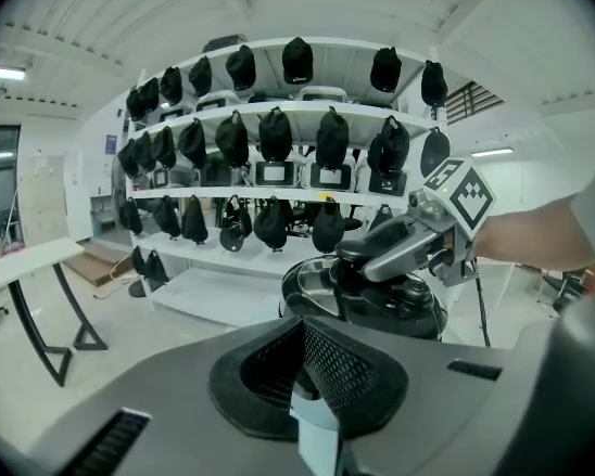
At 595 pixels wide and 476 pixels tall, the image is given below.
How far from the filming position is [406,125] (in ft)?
2.002

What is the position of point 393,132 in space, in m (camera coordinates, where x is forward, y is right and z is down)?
(0.569, 0.409, -0.450)

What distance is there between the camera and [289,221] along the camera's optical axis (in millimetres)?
2155

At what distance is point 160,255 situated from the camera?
107.9 centimetres

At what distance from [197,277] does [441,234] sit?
177.9 cm

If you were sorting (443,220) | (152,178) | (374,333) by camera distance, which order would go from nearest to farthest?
(374,333) → (443,220) → (152,178)

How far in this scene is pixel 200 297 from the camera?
1181 millimetres

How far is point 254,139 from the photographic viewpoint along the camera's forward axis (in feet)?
3.627

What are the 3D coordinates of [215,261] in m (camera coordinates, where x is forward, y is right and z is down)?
(0.893, -0.474, 0.139)

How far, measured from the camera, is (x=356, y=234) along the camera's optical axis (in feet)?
5.529

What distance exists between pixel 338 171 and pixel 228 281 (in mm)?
1295

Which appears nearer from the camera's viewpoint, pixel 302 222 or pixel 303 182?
pixel 303 182

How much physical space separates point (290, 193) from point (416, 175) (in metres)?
0.766

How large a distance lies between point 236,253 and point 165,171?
30.69 inches

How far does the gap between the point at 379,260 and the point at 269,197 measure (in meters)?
0.652

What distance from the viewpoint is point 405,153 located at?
57.3cm

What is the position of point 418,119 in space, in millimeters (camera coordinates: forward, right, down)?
(570, 574, -563)

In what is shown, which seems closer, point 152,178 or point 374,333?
point 374,333

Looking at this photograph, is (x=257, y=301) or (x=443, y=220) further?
(x=257, y=301)

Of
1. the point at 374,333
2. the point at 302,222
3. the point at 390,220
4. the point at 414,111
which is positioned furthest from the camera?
the point at 302,222

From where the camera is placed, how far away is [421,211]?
184mm

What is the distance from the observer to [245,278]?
1520mm

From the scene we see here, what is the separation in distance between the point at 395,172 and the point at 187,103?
134.8 cm
